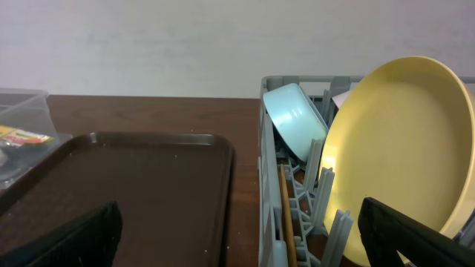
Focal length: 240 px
[request] Estimate how much forward motion is left before the fingertips come level with the smooth round yellow plate near (398, 154).
A: 5.0 inches
B: 3.1 inches
C: 8.1 inches
[reply] A
[request] Is the smooth round yellow plate near (398, 154) left or right of the robot hand?
A: right
B: left
[reply] A
